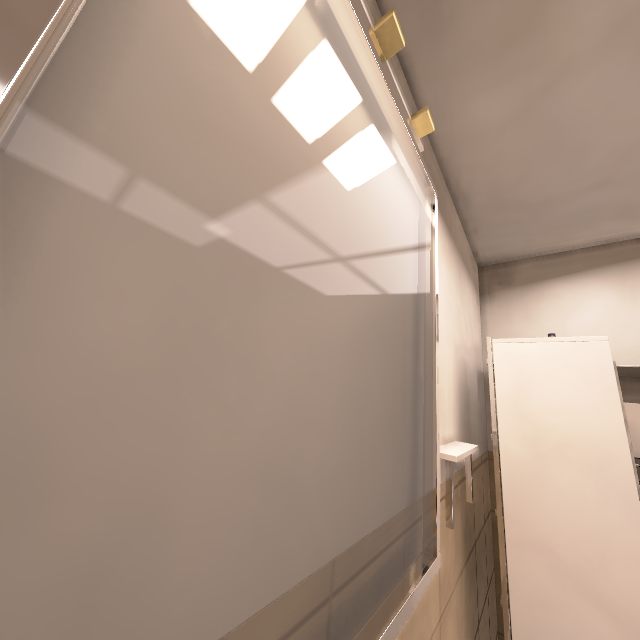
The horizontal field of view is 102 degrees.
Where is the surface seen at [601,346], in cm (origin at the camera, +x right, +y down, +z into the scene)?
(96.6, 9.1, 86.9)

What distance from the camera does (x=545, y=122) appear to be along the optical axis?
3.280 ft

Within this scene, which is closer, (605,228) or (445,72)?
(445,72)

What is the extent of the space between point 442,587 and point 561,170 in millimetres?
1748

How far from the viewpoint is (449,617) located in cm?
81.2

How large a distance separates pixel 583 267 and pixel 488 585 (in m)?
1.97

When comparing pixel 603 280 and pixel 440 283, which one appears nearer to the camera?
pixel 440 283

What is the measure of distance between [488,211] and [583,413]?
114.2 cm

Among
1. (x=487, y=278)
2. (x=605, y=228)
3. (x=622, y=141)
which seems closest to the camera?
(x=622, y=141)

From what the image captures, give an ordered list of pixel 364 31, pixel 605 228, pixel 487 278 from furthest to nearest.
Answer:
1. pixel 487 278
2. pixel 605 228
3. pixel 364 31

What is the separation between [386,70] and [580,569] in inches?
59.46

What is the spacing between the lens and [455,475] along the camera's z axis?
3.309ft

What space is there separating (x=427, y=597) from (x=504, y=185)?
169.7 cm

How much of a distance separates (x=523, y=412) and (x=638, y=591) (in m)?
0.49

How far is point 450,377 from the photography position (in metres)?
1.07

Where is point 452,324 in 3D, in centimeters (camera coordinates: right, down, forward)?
(62.0, 2.1, 118.4)

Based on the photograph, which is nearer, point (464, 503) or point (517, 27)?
point (517, 27)

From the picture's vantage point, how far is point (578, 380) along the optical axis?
2.888 ft

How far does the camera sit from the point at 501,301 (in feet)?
6.22

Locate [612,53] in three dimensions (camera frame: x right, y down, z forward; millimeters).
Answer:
(916, -835, 793)

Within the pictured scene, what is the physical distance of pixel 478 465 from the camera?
1402 millimetres

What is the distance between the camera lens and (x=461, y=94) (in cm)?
94.3

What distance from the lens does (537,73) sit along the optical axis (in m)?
0.86
